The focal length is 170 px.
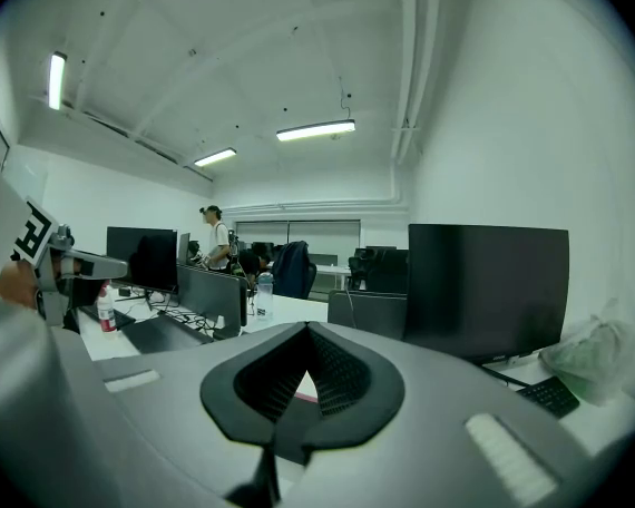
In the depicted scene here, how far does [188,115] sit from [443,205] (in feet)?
14.515

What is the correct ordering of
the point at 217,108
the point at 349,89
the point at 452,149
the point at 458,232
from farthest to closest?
the point at 217,108 → the point at 349,89 → the point at 452,149 → the point at 458,232

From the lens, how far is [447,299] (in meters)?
0.342

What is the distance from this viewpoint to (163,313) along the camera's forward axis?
0.661 m

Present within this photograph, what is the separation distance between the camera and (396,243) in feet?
10.965

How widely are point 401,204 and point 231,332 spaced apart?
133.60 inches

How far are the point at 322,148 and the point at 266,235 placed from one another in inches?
103.31

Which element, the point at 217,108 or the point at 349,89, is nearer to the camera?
the point at 349,89

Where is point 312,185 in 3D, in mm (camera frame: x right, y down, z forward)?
(-98, -1480, 3429)

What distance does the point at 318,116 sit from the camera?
2.321 meters

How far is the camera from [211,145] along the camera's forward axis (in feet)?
9.789

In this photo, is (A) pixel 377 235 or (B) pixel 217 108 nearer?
(B) pixel 217 108

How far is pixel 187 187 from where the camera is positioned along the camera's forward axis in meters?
3.699

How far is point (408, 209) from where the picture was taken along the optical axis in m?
3.164

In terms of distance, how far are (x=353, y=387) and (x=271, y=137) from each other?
383.8 centimetres

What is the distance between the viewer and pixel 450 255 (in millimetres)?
342

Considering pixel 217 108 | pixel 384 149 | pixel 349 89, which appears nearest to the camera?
pixel 349 89

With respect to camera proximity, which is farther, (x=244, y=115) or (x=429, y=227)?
(x=244, y=115)

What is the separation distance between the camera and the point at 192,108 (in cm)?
187.5

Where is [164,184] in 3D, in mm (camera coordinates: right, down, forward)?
(-3842, -1693, 3033)

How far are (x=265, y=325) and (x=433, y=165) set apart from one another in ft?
8.735

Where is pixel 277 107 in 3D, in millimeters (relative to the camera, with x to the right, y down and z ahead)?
(-628, -2416, 2134)

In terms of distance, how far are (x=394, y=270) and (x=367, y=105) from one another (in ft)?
8.371
